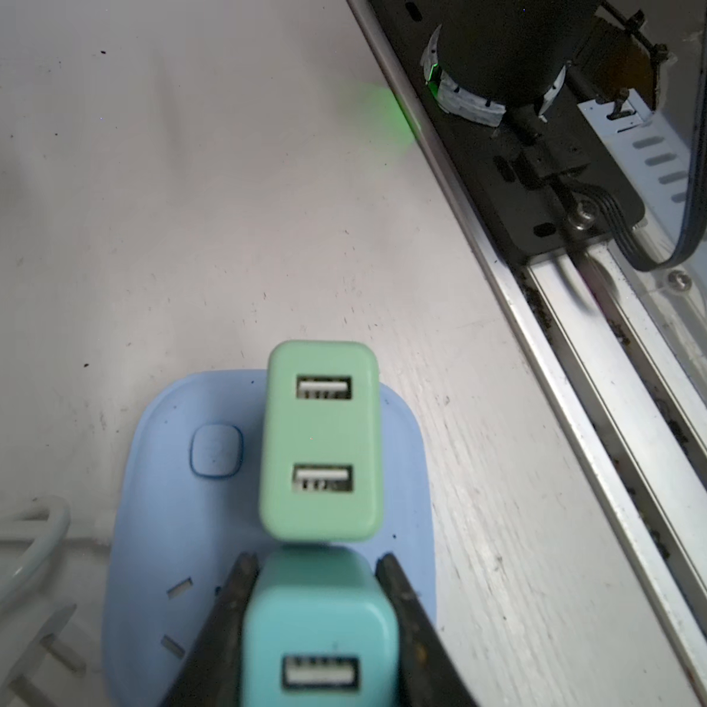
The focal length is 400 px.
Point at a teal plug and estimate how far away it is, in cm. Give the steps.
Location: (319, 622)
Opposite edges: (243, 626), (397, 626)
Size in the image = 397 - 243 = 154 px
Actual size ≈ 2.6 cm
Depth = focal length * actual size / size in the image = 400 * 2.6 / 154 = 6.8 cm
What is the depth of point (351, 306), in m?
0.179
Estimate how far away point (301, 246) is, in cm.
18.8
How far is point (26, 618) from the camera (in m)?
0.138
